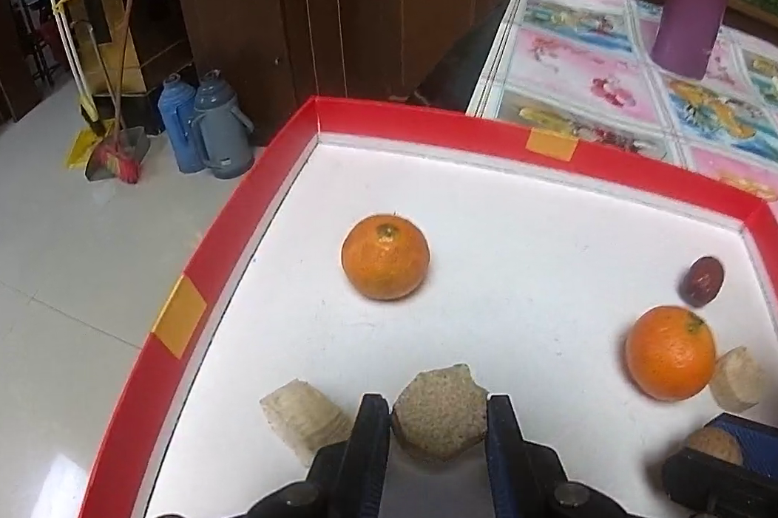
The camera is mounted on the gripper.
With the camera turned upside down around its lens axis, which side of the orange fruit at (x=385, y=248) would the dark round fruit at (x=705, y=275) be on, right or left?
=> left
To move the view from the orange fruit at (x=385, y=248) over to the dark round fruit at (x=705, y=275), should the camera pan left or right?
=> right
